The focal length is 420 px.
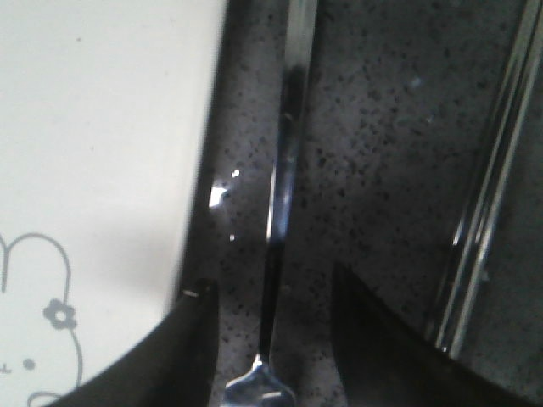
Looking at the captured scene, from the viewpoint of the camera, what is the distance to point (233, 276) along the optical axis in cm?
14.2

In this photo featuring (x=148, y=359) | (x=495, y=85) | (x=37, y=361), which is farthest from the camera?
(x=37, y=361)

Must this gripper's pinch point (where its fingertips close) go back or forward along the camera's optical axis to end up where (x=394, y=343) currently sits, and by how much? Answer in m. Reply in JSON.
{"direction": "back", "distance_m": 0.038}

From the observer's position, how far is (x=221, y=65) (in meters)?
0.130

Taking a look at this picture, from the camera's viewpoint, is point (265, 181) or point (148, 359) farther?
point (265, 181)

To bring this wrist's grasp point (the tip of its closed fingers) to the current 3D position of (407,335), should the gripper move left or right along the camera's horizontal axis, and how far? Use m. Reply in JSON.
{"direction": "right", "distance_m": 0.024}

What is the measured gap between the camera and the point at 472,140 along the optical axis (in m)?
0.129

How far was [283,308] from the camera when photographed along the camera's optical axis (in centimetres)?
14.3

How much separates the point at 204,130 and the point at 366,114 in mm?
51

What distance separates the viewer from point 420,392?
0.207 feet

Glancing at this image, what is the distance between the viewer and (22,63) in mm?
133

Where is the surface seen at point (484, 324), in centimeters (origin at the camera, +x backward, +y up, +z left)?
(-13.9, -4.3, -7.1)

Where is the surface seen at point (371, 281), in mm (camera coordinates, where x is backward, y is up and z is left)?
(-139, -29, -34)

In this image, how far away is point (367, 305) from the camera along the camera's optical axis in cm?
9.3

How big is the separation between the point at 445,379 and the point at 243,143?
8.8cm

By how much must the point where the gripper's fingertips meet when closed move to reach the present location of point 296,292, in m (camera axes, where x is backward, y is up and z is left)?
(-0.025, -0.002, -0.006)

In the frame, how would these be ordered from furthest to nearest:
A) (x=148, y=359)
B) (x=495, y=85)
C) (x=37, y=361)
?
(x=37, y=361)
(x=495, y=85)
(x=148, y=359)

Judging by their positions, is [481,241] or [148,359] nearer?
[148,359]

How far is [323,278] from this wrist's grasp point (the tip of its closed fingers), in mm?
28

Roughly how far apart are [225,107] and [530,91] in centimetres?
9.2

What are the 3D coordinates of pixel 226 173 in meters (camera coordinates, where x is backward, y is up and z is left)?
(-0.135, 0.007, 0.014)

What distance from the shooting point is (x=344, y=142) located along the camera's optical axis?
13.2 cm

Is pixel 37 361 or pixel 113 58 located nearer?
pixel 113 58

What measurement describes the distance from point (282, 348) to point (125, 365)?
8.1cm

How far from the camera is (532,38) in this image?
0.123 m

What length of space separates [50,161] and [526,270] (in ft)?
0.518

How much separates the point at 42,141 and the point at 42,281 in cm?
4.8
